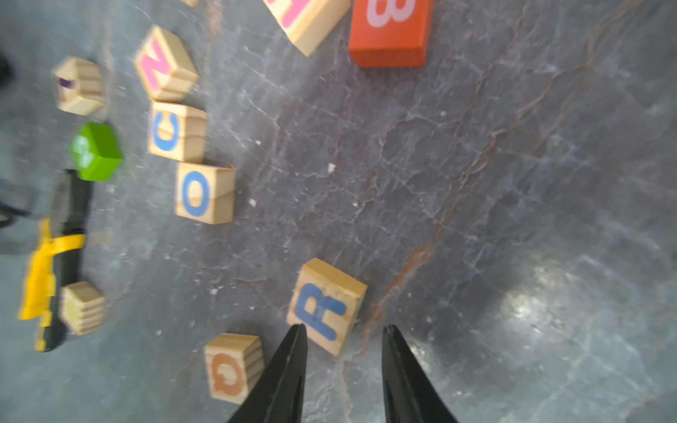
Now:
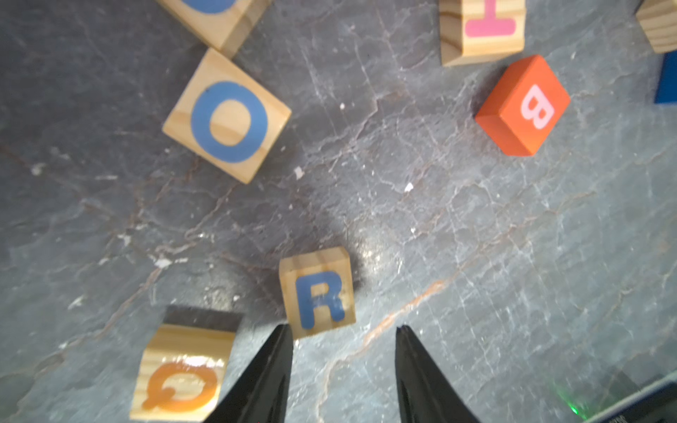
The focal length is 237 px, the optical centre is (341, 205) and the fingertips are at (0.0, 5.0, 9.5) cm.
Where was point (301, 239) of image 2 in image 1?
[272, 250]
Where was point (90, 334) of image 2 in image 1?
[201, 342]
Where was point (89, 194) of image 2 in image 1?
[181, 261]
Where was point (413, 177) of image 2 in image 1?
[330, 157]
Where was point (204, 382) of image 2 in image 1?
[235, 371]
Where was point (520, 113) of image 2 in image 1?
[372, 27]
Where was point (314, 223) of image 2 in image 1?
[275, 234]
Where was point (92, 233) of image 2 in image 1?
[187, 282]
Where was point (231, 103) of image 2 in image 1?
[191, 184]
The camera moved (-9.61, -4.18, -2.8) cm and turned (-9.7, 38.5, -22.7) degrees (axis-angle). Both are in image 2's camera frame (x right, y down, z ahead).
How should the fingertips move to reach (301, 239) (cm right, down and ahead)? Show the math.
In image 1: (272, 250)
Lens distortion: small
Without the rotation = (272, 250) rotated by (9.7, -38.5, 22.7) degrees = (-1, 128)
Shift in x = -1 - 301 = -302 px
Pixels from centre = -1 - 341 = -342 px
Depth = (focal length * move right - pixels from centre * move ahead) / shift = (237 * (-9.61) - (-342) * (-2.8)) / (-302) = (-2277.57 - 957.6) / (-302) = -3235.17 / (-302) = 10.7 cm
Right of the camera = (x - centre x) * depth / focal length = (301 - 341) * 10.7 / 237 = -1.8 cm
Down from the camera = (y - centre y) * depth / focal length = (239 - 205) * 10.7 / 237 = 1.5 cm
From the fingertips = (right, down, depth) - fingertips = (-1.8, 1.5, 10.7) - (0.0, 5.0, 9.5) = (-1.8, -3.5, 1.2) cm
Would the fingertips close on that exact spot? no
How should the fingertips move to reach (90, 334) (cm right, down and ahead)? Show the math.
In image 1: (201, 342)
Lens distortion: small
Without the rotation = (201, 342) rotated by (9.7, -38.5, 22.7) degrees = (-365, 246)
Shift in x = -365 - 90 = -455 px
Pixels from centre = -365 - 341 = -706 px
Depth = (focal length * move right - pixels from centre * move ahead) / shift = (237 * (-9.61) - (-706) * (-2.8)) / (-455) = (-2277.57 - 1976.8) / (-455) = -4254.37 / (-455) = 9.4 cm
Right of the camera ~ -9.9 cm
Down from the camera ~ 4.8 cm
From the fingertips = (right, down, depth) - fingertips = (-9.9, 4.8, 9.4) - (0.0, 5.0, 9.5) = (-9.9, -0.2, -0.1) cm
Would the fingertips close on that exact spot? no
